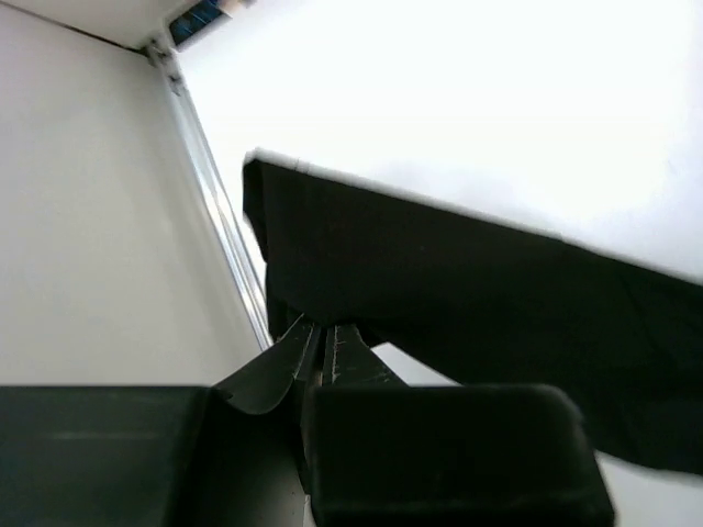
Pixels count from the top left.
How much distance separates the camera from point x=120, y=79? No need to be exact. 48 centimetres
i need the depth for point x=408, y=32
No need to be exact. 39 centimetres
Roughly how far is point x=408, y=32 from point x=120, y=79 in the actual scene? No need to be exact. 32 centimetres
